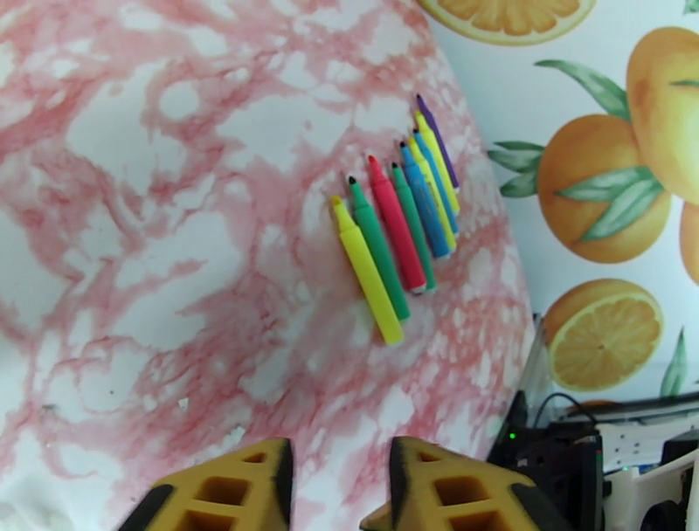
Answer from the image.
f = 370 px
Depth-wise, the point at column 260, row 235 or the table at column 157, row 218: which comes first? Reply in plain English.
Out of the point at column 260, row 235 and the table at column 157, row 218, closest to the camera is the table at column 157, row 218.
Depth estimate for the point at column 546, row 301, please. I need it in cm. Reply in plain English.
By my estimate, the point at column 546, row 301 is 64.8 cm from the camera.
Say which is nearer to the lens: the point at column 123, row 243 or the point at column 557, row 453. Reply in plain English.
Looking at the point at column 123, row 243 and the point at column 557, row 453, the camera sits closer to the point at column 557, row 453.
Quick one: depth of the point at column 101, row 153? I need it in cm. Reply in plain English.
Measured from the camera, the point at column 101, row 153 is 15.1 cm away.
